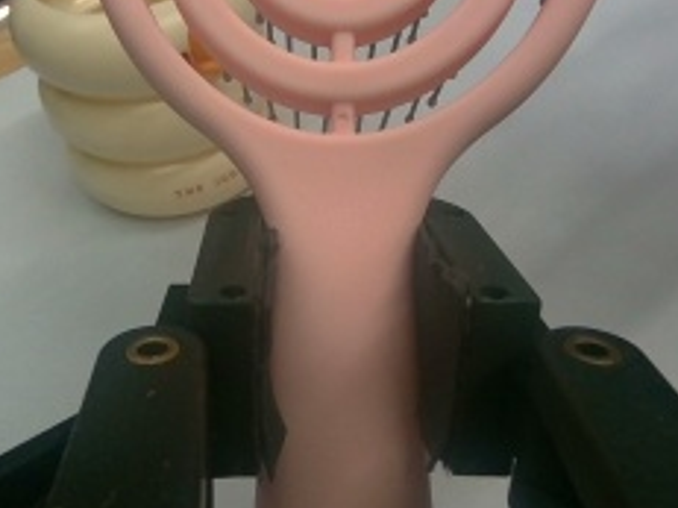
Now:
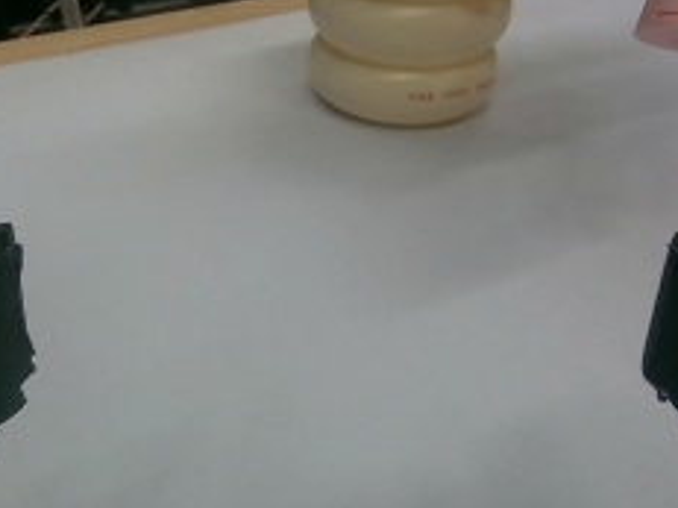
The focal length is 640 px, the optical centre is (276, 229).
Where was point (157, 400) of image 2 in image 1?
out of view
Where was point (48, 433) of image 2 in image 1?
out of view
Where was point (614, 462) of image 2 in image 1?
out of view
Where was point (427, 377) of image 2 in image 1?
out of view
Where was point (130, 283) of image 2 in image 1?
out of view
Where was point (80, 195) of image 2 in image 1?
out of view
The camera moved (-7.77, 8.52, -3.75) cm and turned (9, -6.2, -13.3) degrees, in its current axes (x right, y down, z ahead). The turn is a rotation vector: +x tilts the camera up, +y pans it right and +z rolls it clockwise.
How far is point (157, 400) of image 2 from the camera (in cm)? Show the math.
Match in image 1: out of view, so can't triangulate
Depth ≈ 19.9 cm
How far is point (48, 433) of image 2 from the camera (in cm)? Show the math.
Match in image 1: out of view, so can't triangulate
Depth ≈ 19.0 cm
